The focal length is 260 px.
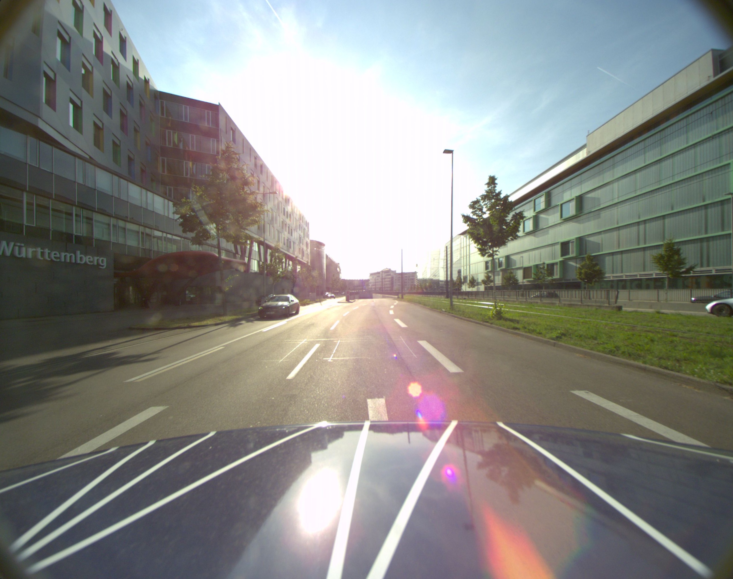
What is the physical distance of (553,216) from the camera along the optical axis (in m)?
51.1

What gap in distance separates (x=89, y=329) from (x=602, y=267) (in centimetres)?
5832

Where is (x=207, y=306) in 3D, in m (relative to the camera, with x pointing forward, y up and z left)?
(28.09, -1.57, 17.51)

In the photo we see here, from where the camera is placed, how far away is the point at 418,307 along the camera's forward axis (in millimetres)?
23079

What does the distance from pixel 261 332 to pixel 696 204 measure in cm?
4668

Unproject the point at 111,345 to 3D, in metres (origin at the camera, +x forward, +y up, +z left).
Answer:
(8.83, -1.80, 8.80)

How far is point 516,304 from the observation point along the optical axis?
2457cm

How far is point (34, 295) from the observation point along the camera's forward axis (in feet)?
51.1

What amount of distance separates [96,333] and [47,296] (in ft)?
32.0

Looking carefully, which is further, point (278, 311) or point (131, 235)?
point (131, 235)

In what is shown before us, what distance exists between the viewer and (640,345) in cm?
662

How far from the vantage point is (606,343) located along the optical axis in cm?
725

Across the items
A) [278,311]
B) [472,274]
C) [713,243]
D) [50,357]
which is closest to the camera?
[50,357]

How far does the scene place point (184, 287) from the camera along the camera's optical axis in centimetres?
2904

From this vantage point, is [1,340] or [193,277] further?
[193,277]

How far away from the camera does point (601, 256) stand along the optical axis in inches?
1608

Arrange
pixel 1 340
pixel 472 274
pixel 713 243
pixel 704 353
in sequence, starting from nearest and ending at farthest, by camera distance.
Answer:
1. pixel 704 353
2. pixel 1 340
3. pixel 713 243
4. pixel 472 274

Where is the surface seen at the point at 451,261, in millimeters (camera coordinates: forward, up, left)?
(16213, 1907, -5258)

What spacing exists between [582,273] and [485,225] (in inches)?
1485

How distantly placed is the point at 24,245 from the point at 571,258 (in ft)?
215

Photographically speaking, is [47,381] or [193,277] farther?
[193,277]

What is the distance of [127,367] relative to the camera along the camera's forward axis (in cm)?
621

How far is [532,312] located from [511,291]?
11.8 meters
